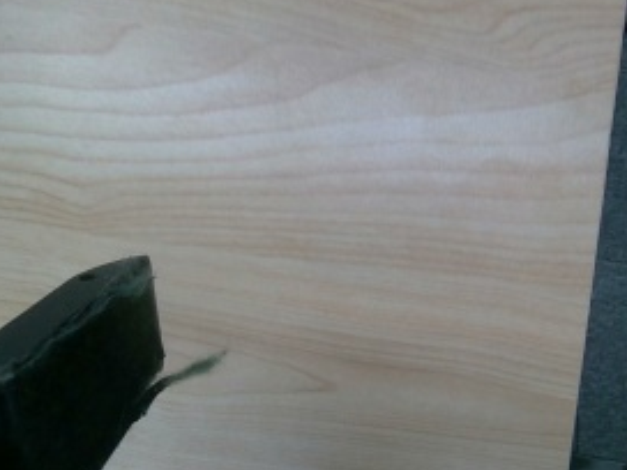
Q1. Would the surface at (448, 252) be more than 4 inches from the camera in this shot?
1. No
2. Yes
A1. 2

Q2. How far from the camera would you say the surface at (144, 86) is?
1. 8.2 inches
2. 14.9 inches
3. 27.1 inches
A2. 1

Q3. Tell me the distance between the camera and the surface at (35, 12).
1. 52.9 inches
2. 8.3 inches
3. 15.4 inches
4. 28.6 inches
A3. 2

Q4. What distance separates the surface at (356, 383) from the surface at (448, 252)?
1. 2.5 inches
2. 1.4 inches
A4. 1

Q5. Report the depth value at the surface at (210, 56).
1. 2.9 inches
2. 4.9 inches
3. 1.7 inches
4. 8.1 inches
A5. 4

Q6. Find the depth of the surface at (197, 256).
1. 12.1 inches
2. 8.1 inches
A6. 2

